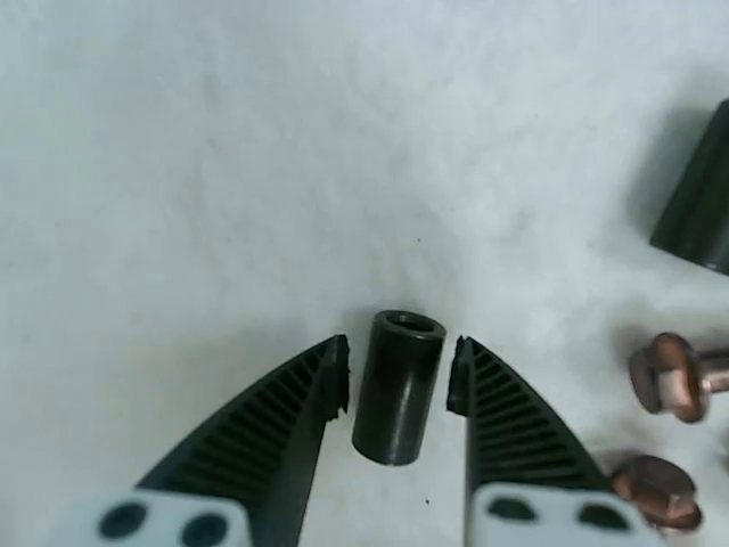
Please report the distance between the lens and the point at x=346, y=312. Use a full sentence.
The point at x=346, y=312 appears at a camera distance of 14.5 centimeters.
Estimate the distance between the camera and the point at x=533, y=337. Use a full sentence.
Along the camera's viewing axis, the point at x=533, y=337 is 14.2 centimeters out.
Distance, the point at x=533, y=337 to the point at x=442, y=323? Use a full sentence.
distance from the point at x=533, y=337 to the point at x=442, y=323 is roughly 2.5 centimeters
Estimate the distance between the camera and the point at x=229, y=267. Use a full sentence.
From the viewpoint of this photo, the point at x=229, y=267 is 14.5 centimeters away.
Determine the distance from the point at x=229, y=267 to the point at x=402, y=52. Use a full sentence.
As the crow flies, the point at x=229, y=267 to the point at x=402, y=52 is 7.3 centimeters.
